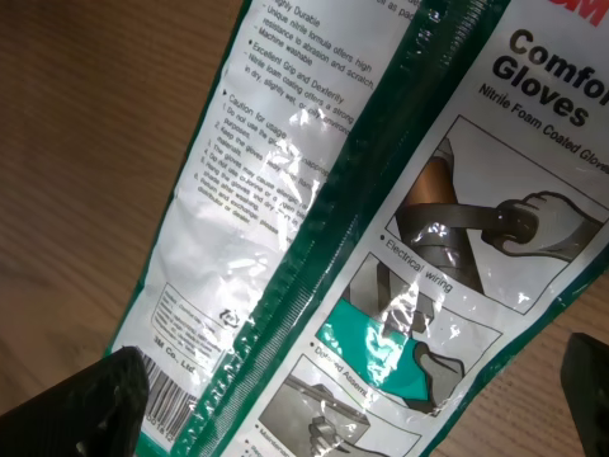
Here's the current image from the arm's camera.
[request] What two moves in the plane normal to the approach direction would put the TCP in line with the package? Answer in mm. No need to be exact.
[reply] 28 mm to the right, 44 mm up
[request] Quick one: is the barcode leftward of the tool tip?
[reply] yes
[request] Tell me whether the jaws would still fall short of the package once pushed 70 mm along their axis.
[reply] no
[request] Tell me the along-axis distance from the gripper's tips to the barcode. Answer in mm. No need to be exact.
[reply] around 58 mm
